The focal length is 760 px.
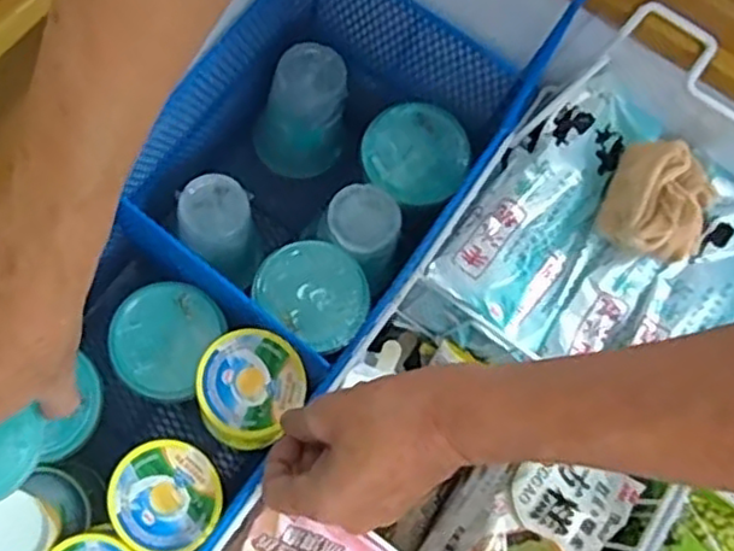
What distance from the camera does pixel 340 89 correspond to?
65.6 cm

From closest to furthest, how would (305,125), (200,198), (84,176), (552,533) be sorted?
(84,176)
(552,533)
(200,198)
(305,125)

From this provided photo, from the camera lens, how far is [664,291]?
1.884 feet

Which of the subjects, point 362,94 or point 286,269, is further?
point 362,94

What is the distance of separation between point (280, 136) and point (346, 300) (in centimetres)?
18.2

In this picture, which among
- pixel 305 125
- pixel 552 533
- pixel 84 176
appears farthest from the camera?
pixel 305 125

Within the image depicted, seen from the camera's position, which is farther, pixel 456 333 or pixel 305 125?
pixel 305 125

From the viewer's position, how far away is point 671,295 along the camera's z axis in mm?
573

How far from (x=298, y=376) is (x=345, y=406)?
106mm

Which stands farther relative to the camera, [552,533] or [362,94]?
[362,94]

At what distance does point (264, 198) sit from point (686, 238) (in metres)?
0.386

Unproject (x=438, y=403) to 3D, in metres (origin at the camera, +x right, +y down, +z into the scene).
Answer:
(0.032, 0.064, 0.398)

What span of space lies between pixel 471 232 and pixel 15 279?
1.063 feet

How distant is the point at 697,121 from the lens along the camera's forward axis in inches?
22.43

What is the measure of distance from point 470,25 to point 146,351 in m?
0.349

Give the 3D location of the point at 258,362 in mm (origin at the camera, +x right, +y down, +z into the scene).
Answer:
(-77, 60, 524)

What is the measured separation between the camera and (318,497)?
418 millimetres

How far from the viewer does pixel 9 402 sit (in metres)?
0.349

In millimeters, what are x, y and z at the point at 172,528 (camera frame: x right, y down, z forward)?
(-128, 166, 487)

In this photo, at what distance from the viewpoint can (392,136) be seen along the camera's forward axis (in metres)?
0.657

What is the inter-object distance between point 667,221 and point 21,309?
1.285 ft

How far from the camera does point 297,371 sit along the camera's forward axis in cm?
52.8

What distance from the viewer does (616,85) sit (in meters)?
0.566
